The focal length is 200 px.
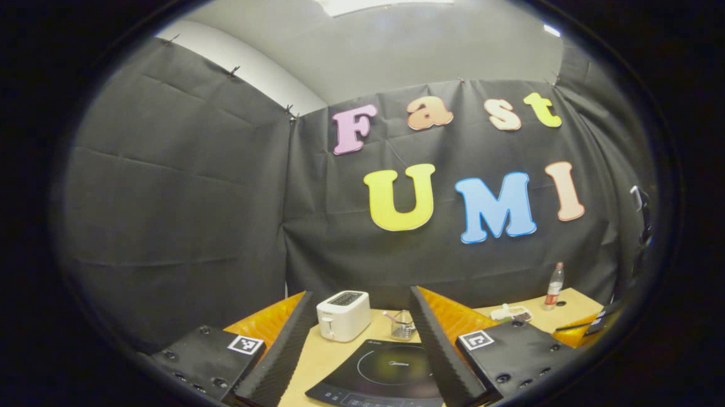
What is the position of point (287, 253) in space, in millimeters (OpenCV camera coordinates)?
(-417, 315, 1019)

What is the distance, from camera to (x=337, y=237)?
3.221 feet

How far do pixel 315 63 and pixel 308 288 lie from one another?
2.755 metres

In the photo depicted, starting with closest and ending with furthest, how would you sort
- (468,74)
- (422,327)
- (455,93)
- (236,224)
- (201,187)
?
(422,327) < (201,187) < (236,224) < (455,93) < (468,74)

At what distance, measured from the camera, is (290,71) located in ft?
6.579

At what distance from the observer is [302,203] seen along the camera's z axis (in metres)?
1.075

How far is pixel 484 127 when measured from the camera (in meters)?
0.823

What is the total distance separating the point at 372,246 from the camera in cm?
91.1

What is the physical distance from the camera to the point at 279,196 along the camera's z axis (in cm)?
107.7

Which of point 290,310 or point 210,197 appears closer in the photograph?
point 290,310

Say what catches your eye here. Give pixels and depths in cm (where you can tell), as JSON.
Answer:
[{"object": "cooktop", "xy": [386, 376]}, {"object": "toaster", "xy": [345, 314], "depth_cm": 54.4}]

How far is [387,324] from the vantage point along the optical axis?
68.7 cm

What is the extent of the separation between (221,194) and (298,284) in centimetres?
67.8

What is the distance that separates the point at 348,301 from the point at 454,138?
956mm

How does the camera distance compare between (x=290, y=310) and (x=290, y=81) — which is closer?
(x=290, y=310)

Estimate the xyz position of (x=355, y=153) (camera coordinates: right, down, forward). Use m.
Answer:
(-0.041, -0.322, 1.085)

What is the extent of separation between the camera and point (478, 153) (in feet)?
2.673

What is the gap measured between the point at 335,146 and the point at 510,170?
38.26 inches
